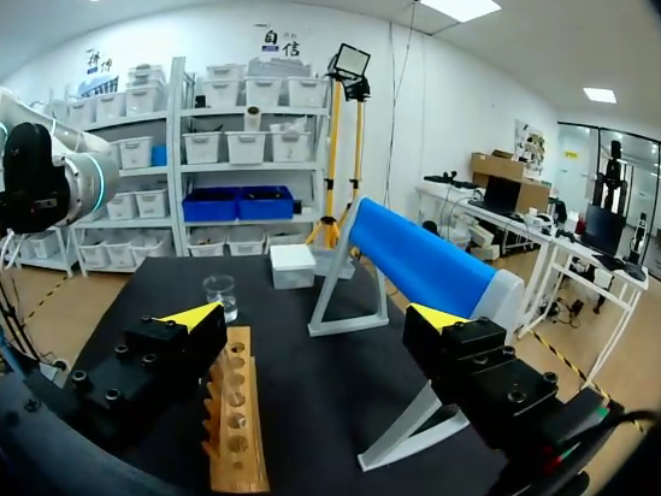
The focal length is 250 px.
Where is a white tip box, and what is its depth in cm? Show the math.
Position in the image: (291, 264)
Edge pixels: (272, 267), (316, 265)
Apparent size = √((316 - 272)² + (267 - 265)²) = 44 px
True size ≈ 10.8 cm
Depth = focal length · true size / apparent size = 250 · 10.8 / 44 = 61.4 cm
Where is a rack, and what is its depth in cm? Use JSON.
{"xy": [236, 418], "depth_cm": 19.6}
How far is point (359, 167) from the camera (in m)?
2.100
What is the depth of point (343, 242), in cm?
40.7
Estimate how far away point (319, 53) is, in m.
2.126
